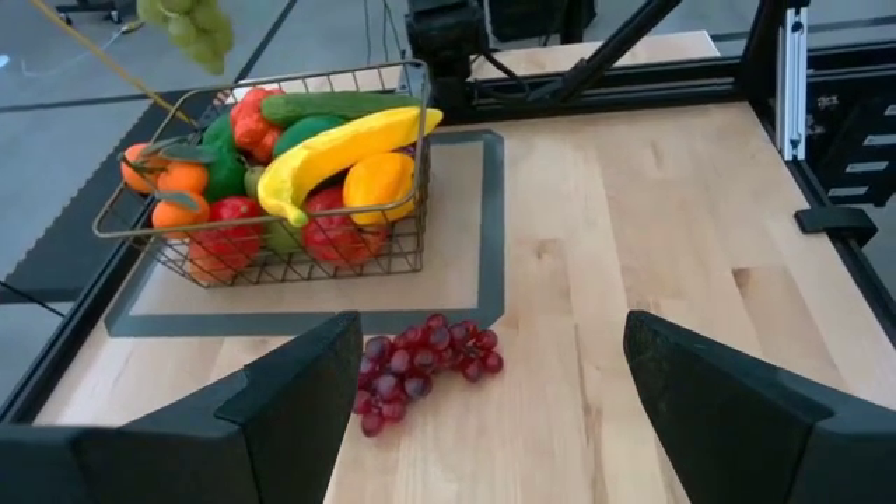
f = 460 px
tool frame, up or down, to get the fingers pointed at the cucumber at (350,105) up
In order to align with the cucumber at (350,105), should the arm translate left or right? left
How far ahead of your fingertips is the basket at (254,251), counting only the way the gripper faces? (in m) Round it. ~0.32 metres
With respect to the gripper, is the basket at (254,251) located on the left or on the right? left
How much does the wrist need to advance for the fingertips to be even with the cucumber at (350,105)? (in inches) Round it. ~14 inches
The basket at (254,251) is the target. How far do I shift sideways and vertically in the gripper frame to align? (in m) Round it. 0.20 metres left / 0.09 metres down
